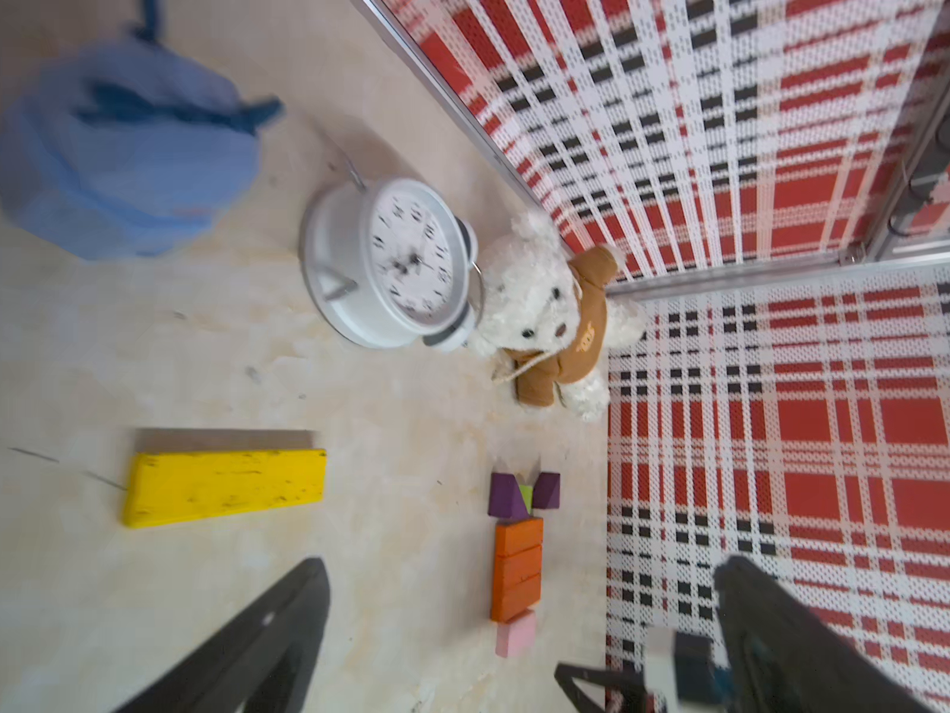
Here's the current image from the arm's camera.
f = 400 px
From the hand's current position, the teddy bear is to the right.
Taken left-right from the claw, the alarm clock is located 8.7 centimeters left.
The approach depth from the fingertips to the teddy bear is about 29.6 centimeters.
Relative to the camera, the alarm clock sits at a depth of 27.0 centimeters.
